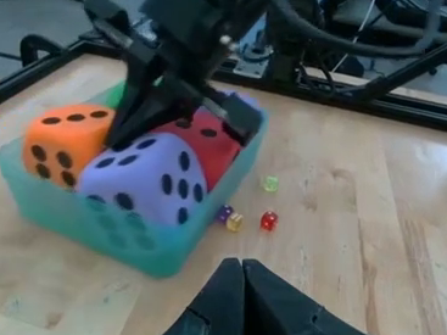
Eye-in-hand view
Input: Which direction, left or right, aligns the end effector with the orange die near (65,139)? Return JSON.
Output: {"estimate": "left"}
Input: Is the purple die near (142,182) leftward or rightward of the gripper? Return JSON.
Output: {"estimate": "left"}
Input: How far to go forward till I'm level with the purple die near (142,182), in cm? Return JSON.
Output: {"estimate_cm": 19}
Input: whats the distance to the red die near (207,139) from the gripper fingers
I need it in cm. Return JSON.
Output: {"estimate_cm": 27}
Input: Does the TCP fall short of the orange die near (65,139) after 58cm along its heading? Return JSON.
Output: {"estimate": false}
